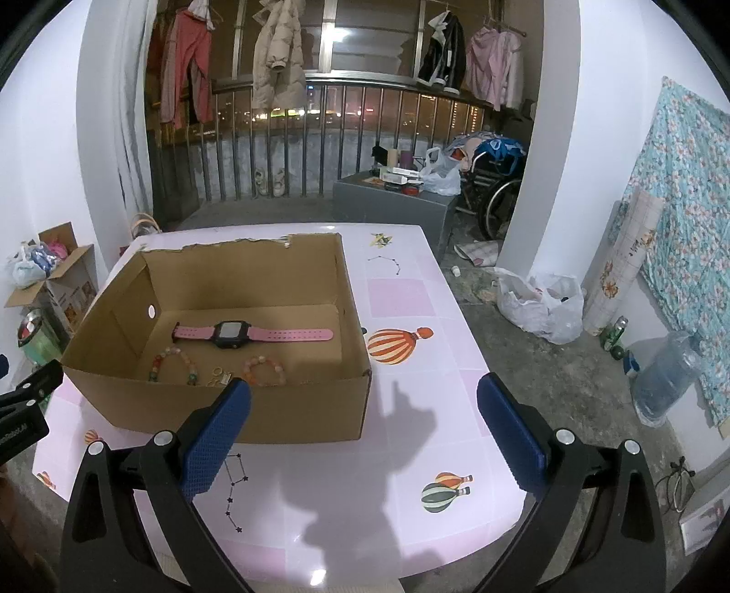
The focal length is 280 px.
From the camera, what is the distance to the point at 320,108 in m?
1.804

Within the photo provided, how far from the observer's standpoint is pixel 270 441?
23.8 centimetres

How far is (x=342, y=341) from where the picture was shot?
33.7 cm

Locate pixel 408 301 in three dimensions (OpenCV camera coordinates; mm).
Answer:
(71, -3, 430)

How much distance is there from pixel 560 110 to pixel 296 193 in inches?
80.72

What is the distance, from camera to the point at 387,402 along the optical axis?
29.4 centimetres

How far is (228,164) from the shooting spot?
6.444 ft

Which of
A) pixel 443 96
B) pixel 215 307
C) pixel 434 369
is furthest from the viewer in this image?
pixel 443 96

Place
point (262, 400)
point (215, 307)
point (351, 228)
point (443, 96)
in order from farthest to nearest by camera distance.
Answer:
1. point (443, 96)
2. point (351, 228)
3. point (215, 307)
4. point (262, 400)

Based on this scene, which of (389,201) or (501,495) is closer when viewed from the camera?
(501,495)

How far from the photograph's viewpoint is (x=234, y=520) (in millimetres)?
175

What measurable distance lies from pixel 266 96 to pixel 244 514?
1851mm

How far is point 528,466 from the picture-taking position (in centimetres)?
6.1

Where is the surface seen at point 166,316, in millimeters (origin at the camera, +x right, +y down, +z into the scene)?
(-312, 20, 369)

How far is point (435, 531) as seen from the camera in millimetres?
184

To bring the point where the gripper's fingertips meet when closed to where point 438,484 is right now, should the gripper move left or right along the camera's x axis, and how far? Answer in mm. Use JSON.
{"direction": "right", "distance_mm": 71}

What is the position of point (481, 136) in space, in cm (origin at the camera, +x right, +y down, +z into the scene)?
(74.6, -104.9, 142.4)

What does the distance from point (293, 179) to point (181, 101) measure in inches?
45.87

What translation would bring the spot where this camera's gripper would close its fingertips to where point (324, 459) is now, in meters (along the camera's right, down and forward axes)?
(-0.038, 0.113, 0.110)

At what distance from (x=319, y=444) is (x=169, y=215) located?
2107mm

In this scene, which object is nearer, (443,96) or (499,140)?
(499,140)

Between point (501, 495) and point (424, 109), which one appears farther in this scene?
point (424, 109)

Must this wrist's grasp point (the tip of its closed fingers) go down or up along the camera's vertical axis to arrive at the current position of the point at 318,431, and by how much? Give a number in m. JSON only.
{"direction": "down", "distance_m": 0.078}

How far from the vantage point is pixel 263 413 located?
0.201 metres

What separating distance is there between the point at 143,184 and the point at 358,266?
1348 millimetres

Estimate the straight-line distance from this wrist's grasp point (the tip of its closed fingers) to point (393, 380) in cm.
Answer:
19.7

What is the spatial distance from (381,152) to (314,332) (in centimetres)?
156.2
